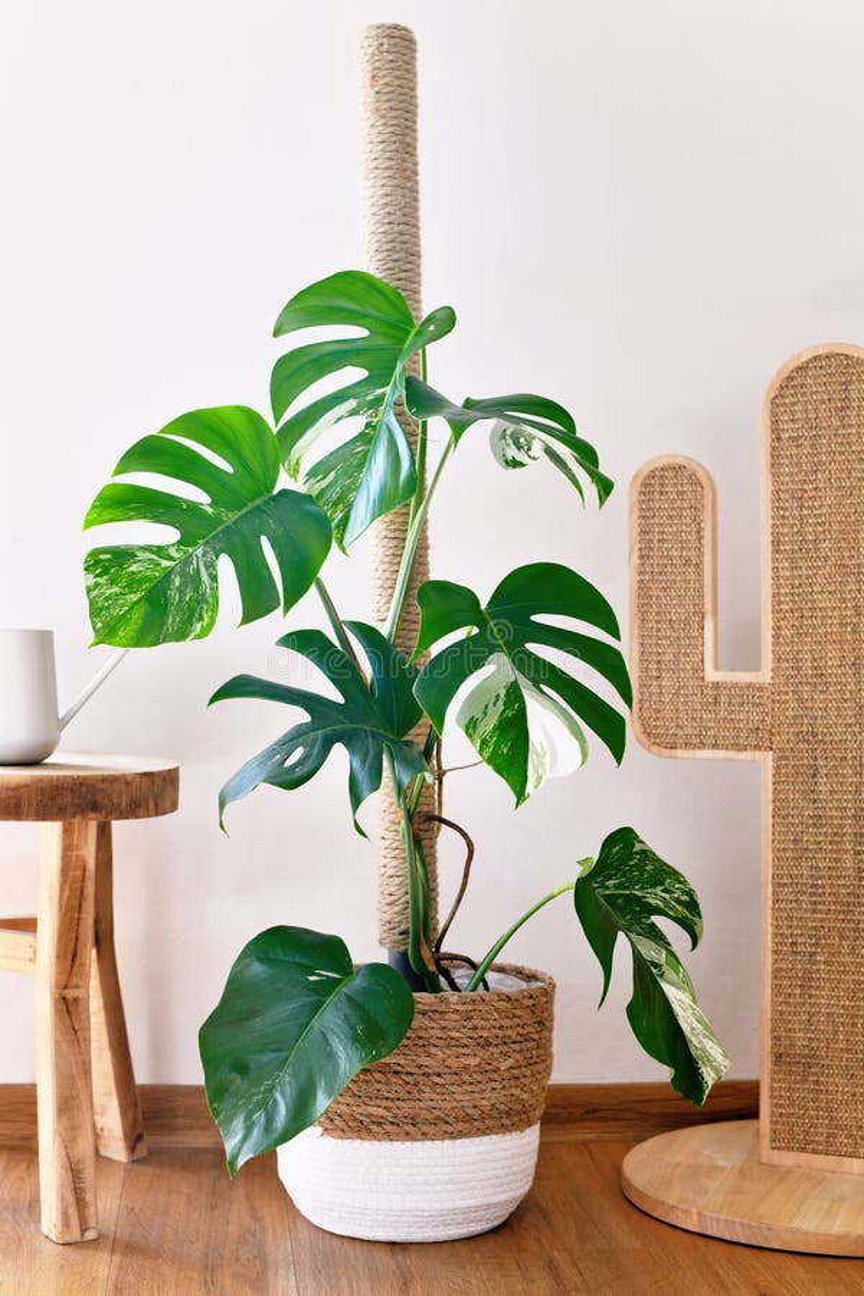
Q: From where this photo was taken, how far away is the wooden stool leg @ 65,1033 in m? No need to be exact.
A: 2.0
Q: What's the camera depth reading for the monstera deliciosa plant in m? No need to be exact.
A: 2.0
Q: Depth to the jute rope basket planter, please. [m] No need to be exact.
A: 2.0
Q: Which one's further back, the large green leaf @ 653,955 or point 454,78?
A: point 454,78
Q: What's the depth of the sisal rope wrapping @ 403,275 in this frame in m? No need to be exact.
A: 2.2
